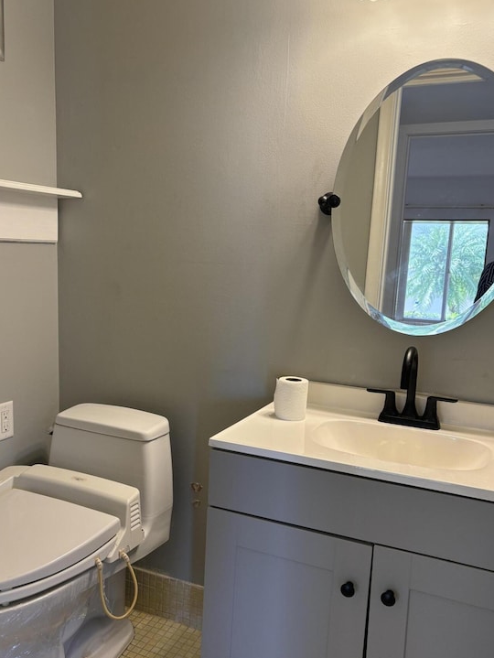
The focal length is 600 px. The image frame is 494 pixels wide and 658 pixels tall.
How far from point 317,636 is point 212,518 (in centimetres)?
35

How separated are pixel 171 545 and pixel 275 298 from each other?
0.94 m

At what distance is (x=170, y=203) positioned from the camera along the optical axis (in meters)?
1.92

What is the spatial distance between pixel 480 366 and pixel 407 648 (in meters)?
0.72

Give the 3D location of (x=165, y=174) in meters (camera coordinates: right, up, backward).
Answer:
(-0.26, 0.49, -1.92)

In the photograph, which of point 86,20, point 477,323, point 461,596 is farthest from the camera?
point 86,20

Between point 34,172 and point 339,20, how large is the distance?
107 centimetres

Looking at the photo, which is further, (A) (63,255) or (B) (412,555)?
(A) (63,255)

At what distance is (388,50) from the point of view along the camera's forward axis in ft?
5.25

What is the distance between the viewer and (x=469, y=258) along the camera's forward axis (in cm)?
157

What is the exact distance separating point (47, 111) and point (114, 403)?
3.34 ft

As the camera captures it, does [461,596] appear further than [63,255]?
No

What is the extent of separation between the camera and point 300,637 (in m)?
1.34

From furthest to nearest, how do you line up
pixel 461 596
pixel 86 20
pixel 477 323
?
pixel 86 20 → pixel 477 323 → pixel 461 596

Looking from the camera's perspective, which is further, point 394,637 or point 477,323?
point 477,323

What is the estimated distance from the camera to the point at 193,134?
73.4 inches

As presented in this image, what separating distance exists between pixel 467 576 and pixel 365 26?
1366mm

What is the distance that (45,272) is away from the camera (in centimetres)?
207

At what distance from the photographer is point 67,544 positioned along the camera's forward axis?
146 centimetres

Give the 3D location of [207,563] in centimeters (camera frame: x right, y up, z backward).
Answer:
(-10, -56, -143)

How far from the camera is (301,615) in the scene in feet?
4.39

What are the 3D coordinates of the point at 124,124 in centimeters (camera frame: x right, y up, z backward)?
(-40, 67, -196)

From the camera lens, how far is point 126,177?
1.98 meters
